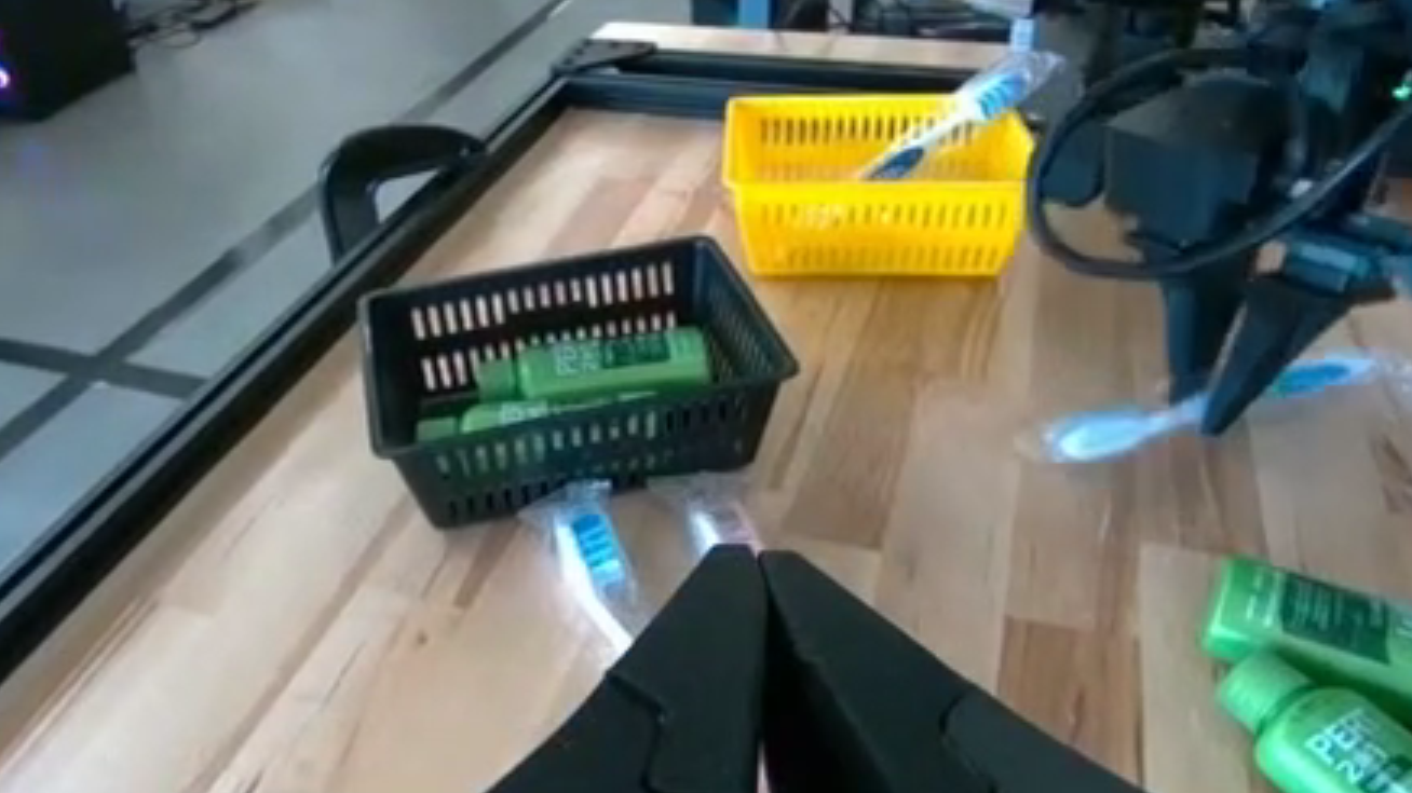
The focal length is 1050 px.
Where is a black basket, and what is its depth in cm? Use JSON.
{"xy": [451, 325], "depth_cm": 45.3}
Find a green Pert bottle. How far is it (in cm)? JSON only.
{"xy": [574, 370], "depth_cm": 44.1}
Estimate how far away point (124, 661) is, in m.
0.359
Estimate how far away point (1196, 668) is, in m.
0.335
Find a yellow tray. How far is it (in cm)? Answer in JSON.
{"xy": [934, 228], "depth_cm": 51.1}
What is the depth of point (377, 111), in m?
3.226
